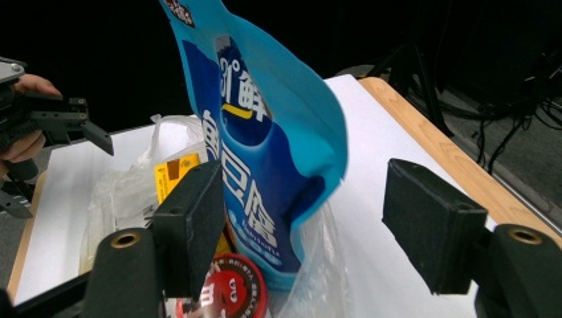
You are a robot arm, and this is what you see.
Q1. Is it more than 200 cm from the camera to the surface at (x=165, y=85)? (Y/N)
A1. N

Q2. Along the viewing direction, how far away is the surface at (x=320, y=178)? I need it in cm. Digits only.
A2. 11.8

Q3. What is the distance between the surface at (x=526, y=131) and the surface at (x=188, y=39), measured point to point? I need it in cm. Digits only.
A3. 164.1

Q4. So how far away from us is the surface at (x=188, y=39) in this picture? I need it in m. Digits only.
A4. 0.194

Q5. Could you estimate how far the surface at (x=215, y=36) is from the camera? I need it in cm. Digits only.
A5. 15.6

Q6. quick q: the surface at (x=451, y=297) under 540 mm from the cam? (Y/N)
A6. Y

